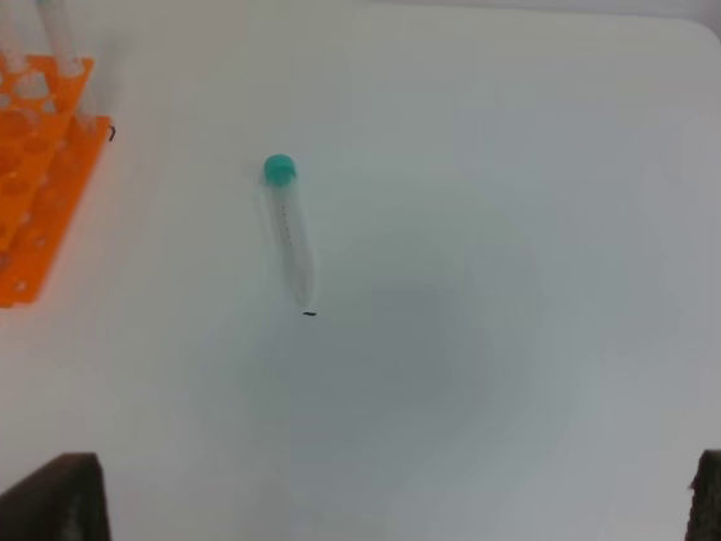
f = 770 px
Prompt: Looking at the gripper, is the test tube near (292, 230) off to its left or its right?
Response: left

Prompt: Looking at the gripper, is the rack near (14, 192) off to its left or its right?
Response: left

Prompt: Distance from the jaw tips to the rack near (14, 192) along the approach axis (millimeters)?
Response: 361 mm

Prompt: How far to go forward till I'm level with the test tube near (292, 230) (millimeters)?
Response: 402 mm

